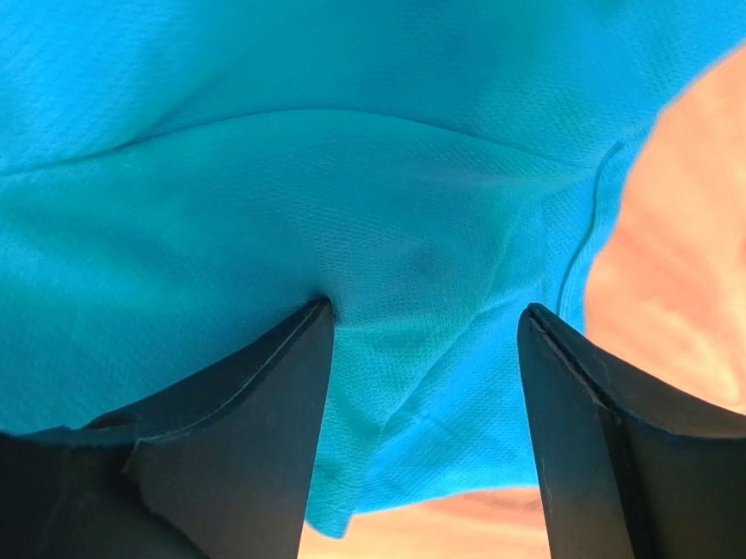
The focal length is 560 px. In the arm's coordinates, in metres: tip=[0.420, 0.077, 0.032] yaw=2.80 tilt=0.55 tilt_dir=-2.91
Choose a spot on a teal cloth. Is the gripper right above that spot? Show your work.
Teal cloth: pixel (219, 127)
Going straight down, the gripper lands at: (407, 292)
Error right in the image ≈ -0.037 m
Error up in the image ≈ 0.051 m
Image right, in the arm's axes = (cos(yaw), sin(yaw)) = (cos(2.80), sin(2.80)) = (-0.942, 0.335)
Image up, in the arm's axes = (-sin(yaw), cos(yaw)) = (-0.335, -0.942)
Move = error right × image right + error up × image up = -0.037 × (-0.942, 0.335) + 0.051 × (-0.335, -0.942) = (0.018, -0.060) m
New position = tip + move = (0.420, 0.077) + (0.018, -0.060) = (0.438, 0.017) m
Length of the move = √(0.018² + (-0.060)²) = 0.063 m
Lined up (within 0.02 m)? 0.063 ≥ 0.02, so no
